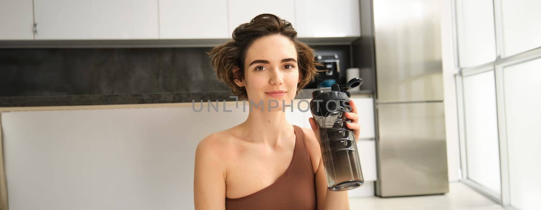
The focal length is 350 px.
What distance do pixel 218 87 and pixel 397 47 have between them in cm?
151

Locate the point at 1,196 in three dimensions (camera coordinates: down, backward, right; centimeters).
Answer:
(45, -171, -132)

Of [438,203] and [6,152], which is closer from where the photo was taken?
[6,152]

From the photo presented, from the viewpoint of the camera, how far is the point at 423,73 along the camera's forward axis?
2.50 meters

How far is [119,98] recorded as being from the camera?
182cm

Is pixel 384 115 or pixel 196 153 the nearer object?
pixel 196 153

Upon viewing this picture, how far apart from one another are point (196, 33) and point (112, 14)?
2.09 ft

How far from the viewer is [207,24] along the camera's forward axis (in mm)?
2698

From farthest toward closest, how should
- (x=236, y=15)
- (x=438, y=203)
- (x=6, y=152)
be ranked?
1. (x=236, y=15)
2. (x=438, y=203)
3. (x=6, y=152)

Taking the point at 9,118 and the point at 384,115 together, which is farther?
the point at 384,115

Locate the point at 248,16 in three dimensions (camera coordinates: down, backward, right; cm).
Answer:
(-69, -270, -17)

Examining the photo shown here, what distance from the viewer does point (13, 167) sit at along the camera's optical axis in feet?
5.65

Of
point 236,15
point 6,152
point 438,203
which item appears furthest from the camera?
point 236,15

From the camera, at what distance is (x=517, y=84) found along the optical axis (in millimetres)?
2022

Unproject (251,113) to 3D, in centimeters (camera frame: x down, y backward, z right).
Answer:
(3, -118, -7)

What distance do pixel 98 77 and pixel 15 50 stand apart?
0.70 metres

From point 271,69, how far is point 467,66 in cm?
249

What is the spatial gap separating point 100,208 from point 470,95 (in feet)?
9.41

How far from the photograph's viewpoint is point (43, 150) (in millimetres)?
1740

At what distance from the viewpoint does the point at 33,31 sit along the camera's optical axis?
2.60 metres

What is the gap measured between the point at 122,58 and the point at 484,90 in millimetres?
2941

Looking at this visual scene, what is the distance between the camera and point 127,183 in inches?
66.8

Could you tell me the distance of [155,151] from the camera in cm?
165
